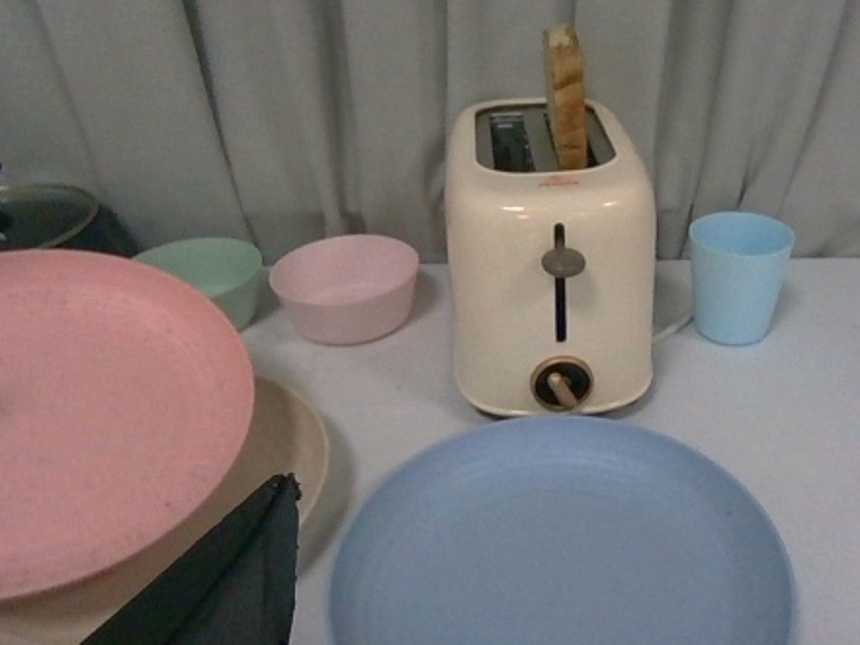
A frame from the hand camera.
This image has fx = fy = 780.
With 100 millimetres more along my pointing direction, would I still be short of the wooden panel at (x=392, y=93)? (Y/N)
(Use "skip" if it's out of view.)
skip
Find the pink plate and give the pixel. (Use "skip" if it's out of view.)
(x=49, y=413)
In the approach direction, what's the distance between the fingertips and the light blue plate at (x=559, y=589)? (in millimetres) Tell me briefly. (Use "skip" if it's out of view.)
Close to 197 millimetres.
